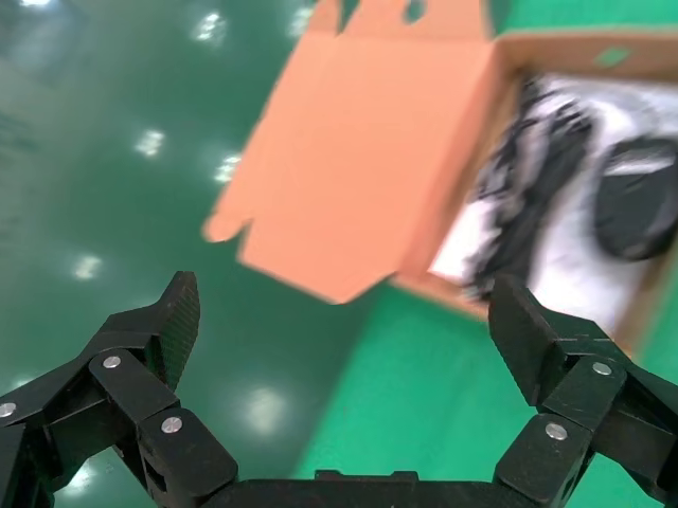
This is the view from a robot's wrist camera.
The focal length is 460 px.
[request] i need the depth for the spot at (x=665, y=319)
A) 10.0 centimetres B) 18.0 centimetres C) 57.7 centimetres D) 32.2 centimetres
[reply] D
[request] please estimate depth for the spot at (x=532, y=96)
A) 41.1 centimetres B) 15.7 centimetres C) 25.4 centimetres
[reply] A
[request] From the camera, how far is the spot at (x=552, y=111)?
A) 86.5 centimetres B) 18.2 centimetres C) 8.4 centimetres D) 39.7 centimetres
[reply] D
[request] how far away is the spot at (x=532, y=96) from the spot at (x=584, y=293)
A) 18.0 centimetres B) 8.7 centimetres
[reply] A
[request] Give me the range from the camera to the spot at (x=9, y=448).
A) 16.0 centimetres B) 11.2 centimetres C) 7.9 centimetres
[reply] C
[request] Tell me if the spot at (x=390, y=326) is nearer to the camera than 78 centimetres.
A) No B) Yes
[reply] B
